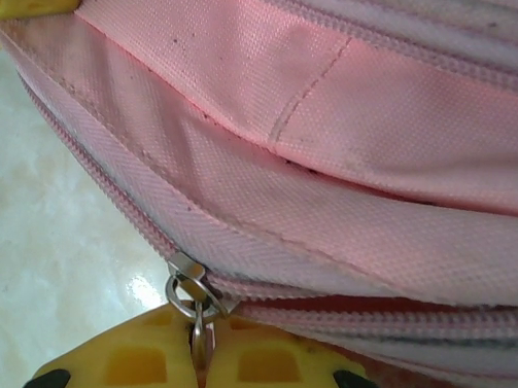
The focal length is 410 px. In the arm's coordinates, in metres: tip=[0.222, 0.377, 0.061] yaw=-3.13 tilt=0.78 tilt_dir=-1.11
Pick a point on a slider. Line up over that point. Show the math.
Slider: pixel (186, 277)
Spot straight below the gripper: (264, 307)
Offset right in the image ≈ 0.005 m (as if seen from straight overhead; perspective puts the point's pixel left of the landing spot)
Offset up in the image ≈ 0.011 m
Image right, in the arm's axes = (cos(yaw), sin(yaw)) = (cos(-3.13), sin(-3.13)) = (-1.000, -0.012)
Image up, in the arm's axes = (-sin(yaw), cos(yaw)) = (0.012, -1.000)
Move = offset right × image right + offset up × image up = 0.005 × (-1.000, -0.012) + 0.011 × (0.012, -1.000) = (-0.005, -0.011) m
Goal = tip + move = (0.222, 0.377) + (-0.005, -0.011) = (0.217, 0.366) m
Distance to move = √((-0.005)² + (-0.011)²) = 0.012 m
Lined up before moving (within 0.02 m)? 0.012 < 0.02, so yes
